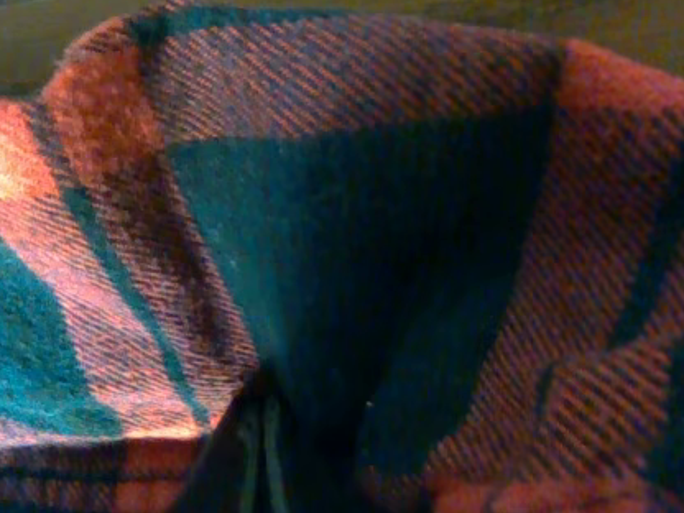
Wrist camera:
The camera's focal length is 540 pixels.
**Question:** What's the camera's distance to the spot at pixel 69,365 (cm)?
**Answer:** Approx. 10.2cm

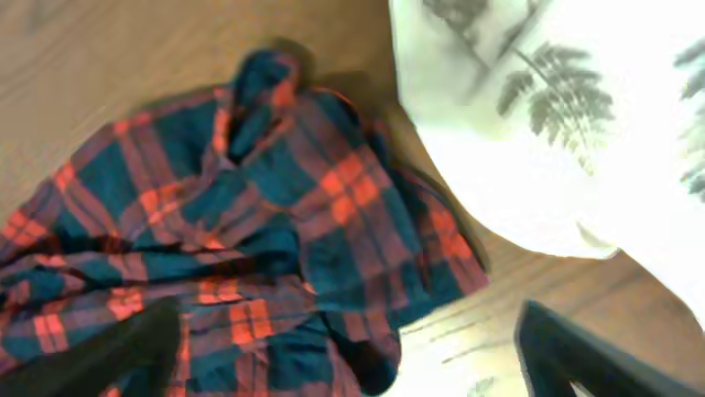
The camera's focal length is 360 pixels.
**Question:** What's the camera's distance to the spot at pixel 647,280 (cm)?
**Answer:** Approx. 18.0cm

